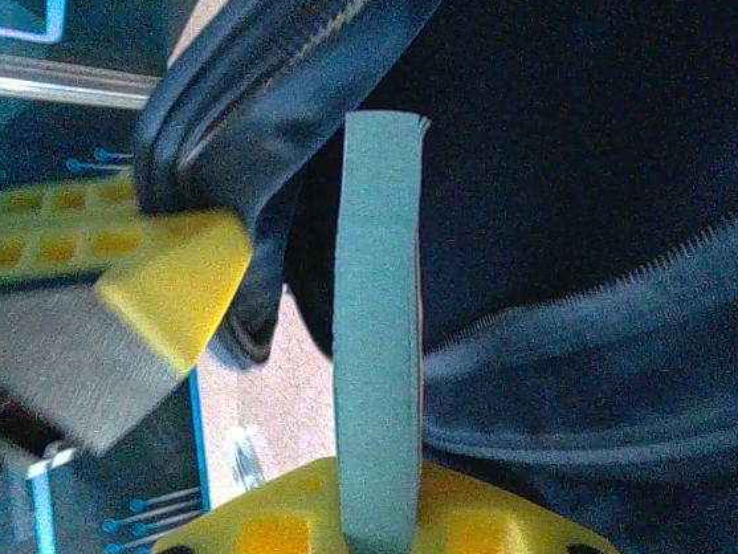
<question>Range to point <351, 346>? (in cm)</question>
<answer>~6.7 cm</answer>
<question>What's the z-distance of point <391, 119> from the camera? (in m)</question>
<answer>~0.075 m</answer>
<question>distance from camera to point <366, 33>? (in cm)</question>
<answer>~11.9 cm</answer>
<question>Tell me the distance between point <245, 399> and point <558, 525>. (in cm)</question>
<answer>~55.6 cm</answer>
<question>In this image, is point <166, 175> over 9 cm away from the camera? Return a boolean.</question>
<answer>true</answer>
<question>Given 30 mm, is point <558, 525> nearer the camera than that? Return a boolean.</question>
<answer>false</answer>
